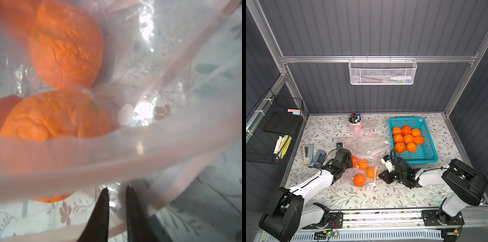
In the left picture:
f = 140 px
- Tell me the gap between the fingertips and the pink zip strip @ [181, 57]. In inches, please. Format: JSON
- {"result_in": 4.0}
